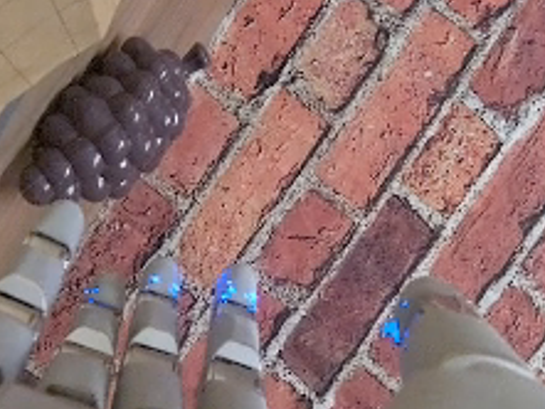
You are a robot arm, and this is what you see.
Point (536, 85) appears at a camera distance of 56.4 cm.
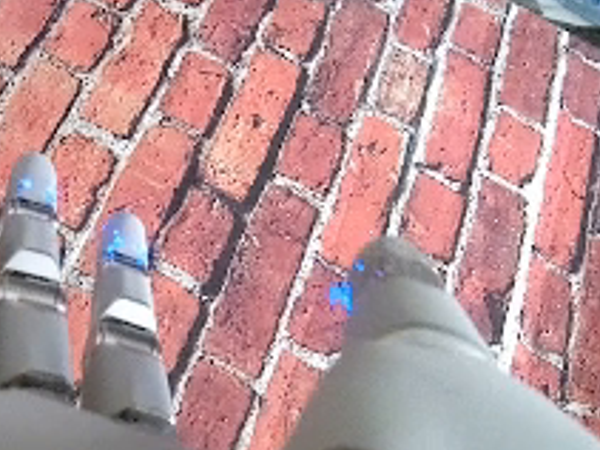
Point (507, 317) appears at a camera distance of 72.1 cm.
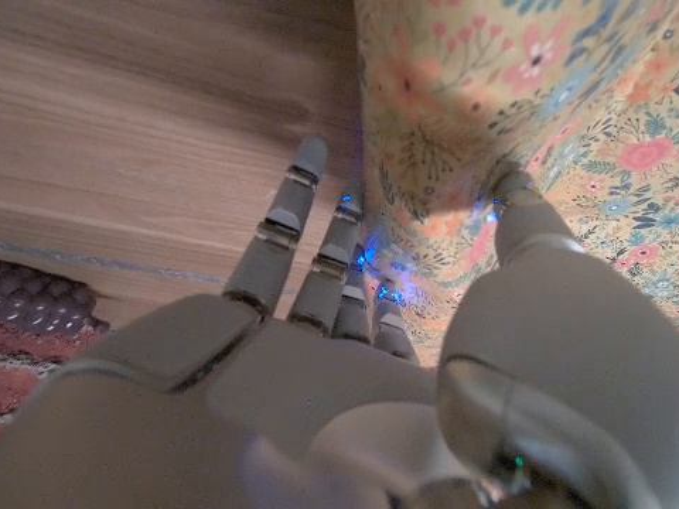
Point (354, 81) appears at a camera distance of 15.5 cm.
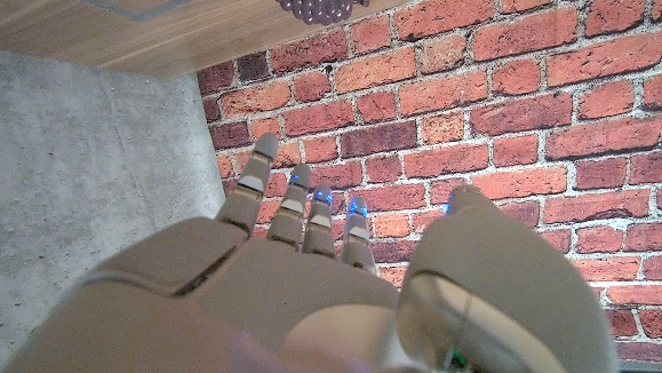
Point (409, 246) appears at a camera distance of 63.6 cm.
